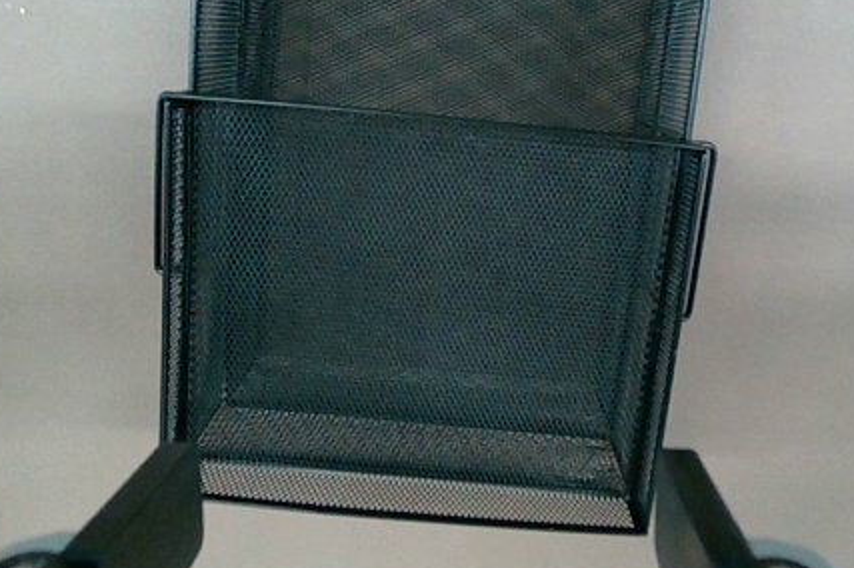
The lateral move that lines the hand up with the basket seen at (423, 311) is 1.1 inches left.
Measured along the approach axis, the fingertips are short of the basket seen at (423, 311) by 13.5 inches.
